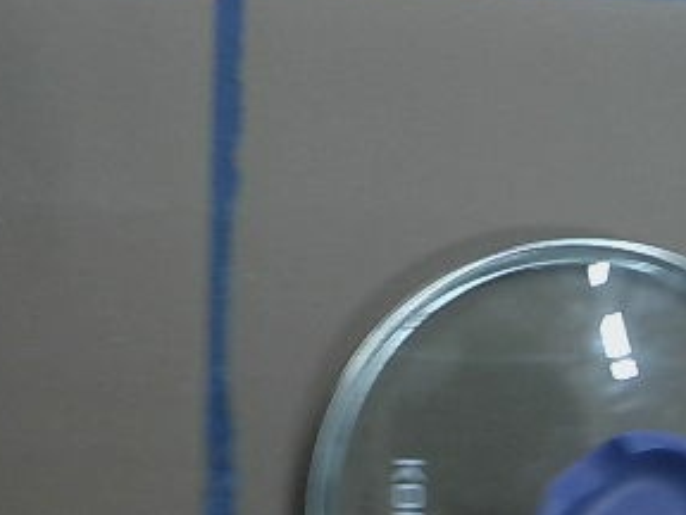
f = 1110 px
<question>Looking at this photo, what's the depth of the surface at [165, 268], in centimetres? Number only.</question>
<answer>35.0</answer>
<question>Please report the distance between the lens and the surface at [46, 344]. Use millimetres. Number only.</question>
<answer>346</answer>
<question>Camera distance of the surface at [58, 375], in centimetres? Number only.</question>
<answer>34.5</answer>
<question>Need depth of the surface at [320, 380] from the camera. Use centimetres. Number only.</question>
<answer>35.2</answer>
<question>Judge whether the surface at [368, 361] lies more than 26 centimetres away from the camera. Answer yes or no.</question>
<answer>yes</answer>
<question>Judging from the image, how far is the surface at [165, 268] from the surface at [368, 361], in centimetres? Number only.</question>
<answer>7.0</answer>
